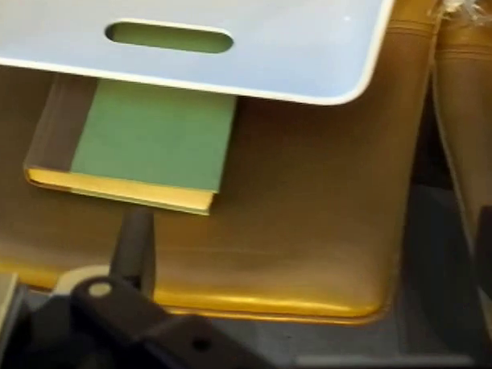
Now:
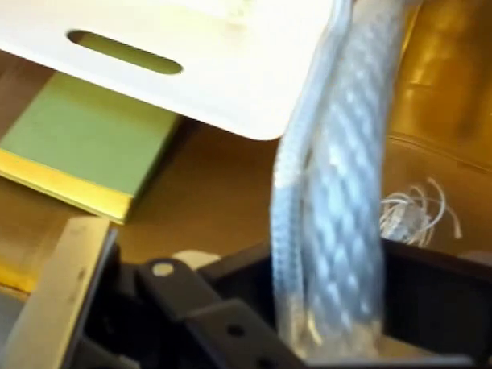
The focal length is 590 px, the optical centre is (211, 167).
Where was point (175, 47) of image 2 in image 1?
[218, 18]
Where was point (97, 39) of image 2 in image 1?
[135, 28]
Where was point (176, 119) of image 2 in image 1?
[238, 99]
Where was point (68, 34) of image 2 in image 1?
[106, 31]
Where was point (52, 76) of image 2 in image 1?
[99, 82]
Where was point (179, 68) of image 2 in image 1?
[229, 40]
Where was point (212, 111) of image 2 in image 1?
[276, 84]
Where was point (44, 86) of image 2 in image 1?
[95, 94]
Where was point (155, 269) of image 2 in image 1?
on the gripper
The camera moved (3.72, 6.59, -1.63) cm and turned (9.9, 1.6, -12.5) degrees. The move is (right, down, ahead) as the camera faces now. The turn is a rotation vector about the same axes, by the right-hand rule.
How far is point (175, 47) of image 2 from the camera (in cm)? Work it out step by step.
Match in image 1: (218, 18)
Lens distortion: small
With the camera's turn undone = (218, 18) rotated by (-9.9, -1.6, 12.5) degrees = (222, 125)
Parallax in y = 125 − 47 = 78 px
Pixels from centre = 125 − 167 = -42 px
Depth = (focal length × move down − pixels from centre × move ahead) ÷ parallax = (590 × 6.59 − (-42) × (-1.63)) ÷ 78 = (3888.1 − 68.46) ÷ 78 = 3819.64 ÷ 78 = 49.0 cm
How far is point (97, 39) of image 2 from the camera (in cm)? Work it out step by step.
Match in image 1: (135, 28)
Lens distortion: small
With the camera's turn undone = (135, 28) rotated by (-9.9, -1.6, 12.5) degrees = (141, 117)
Parallax in y = 117 − 39 = 78 px
Pixels from centre = 117 − 167 = -50 px
Depth = (focal length × move down − pixels from centre × move ahead) ÷ parallax = (590 × 6.59 − (-50) × (-1.63)) ÷ 78 = (3888.1 − 81.5) ÷ 78 = 3806.6 ÷ 78 = 48.8 cm
